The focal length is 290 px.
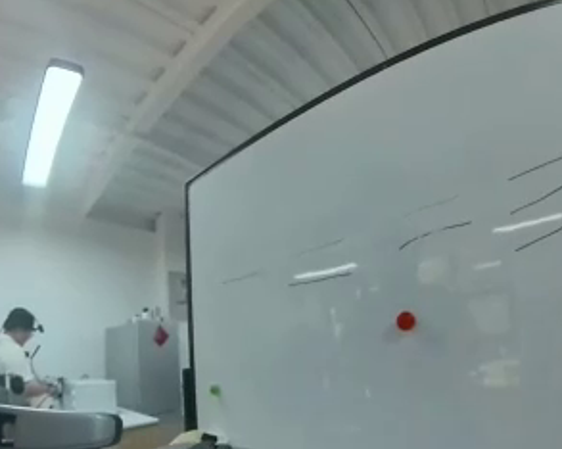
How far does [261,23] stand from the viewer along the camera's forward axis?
189.3 centimetres

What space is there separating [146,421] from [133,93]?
256.3 cm

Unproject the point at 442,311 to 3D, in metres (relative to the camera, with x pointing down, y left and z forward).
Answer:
(0.138, -0.285, 0.478)

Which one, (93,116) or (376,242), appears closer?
(376,242)

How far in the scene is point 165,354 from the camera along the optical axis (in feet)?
8.40

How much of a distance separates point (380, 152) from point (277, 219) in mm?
281

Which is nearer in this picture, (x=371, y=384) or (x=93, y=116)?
(x=371, y=384)

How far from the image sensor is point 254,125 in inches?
110.69

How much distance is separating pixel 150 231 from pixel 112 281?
0.99 meters

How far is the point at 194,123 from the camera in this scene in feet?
8.56

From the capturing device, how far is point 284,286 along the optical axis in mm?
664

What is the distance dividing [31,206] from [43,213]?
16.5 cm

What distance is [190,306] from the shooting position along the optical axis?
82.0 centimetres

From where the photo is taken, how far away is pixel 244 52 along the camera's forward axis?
2079mm

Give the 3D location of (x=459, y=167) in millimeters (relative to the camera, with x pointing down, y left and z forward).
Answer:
(-115, -336, 542)

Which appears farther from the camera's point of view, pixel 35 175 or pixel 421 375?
pixel 35 175

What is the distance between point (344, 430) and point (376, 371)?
13.6cm

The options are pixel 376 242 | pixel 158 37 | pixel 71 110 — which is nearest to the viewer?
pixel 376 242

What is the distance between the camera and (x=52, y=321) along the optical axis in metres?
2.29

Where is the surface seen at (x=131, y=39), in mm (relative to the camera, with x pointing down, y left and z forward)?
(-1317, 929, 1731)

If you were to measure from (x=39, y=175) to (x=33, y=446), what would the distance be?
2.65 meters

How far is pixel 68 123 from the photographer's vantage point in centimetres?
216.2

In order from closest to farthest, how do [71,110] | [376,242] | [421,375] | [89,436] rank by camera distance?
[89,436]
[421,375]
[376,242]
[71,110]
